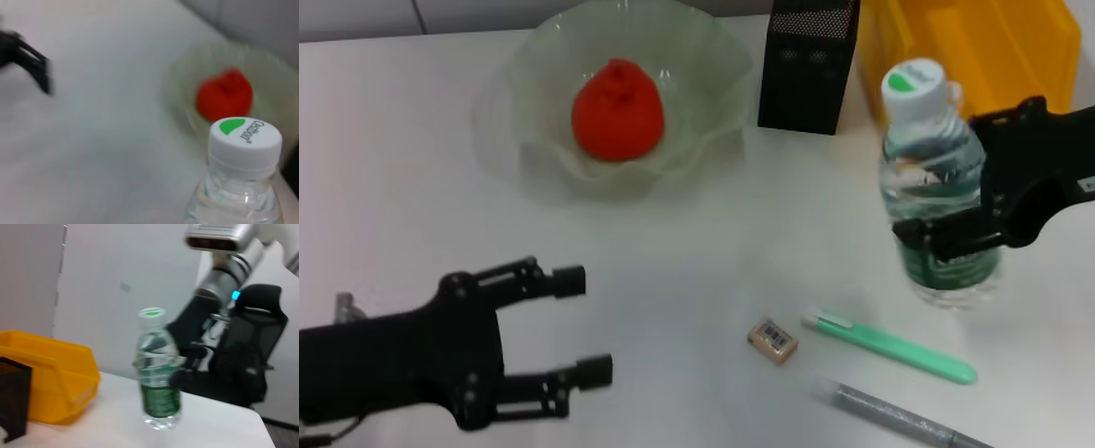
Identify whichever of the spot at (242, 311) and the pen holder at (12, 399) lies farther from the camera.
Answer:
In terms of distance to the camera, between the spot at (242, 311) and the pen holder at (12, 399) the larger belongs to the spot at (242, 311).
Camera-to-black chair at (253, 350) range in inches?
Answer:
The z-distance from the camera to the black chair at (253, 350) is 83.8 in.
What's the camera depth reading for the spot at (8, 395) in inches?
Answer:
From where the picture was taken, the spot at (8, 395) is about 15.9 in away.
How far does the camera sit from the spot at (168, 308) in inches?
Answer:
Seen from the camera, the spot at (168, 308) lies at a depth of 32.9 in.
